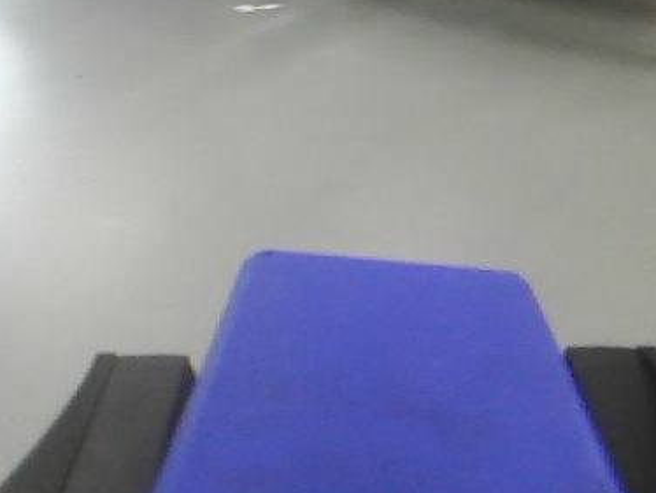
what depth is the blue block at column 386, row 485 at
Maybe 0.3 feet.

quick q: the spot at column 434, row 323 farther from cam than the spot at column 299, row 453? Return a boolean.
true

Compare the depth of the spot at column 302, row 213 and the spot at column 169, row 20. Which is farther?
My answer is the spot at column 169, row 20.

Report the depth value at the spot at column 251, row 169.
7.0 feet, roughly.

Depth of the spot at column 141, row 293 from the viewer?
Its depth is about 5.9 feet.

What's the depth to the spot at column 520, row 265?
The depth is 5.8 feet.

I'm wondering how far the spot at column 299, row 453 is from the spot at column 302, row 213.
Somewhere around 6.2 feet.

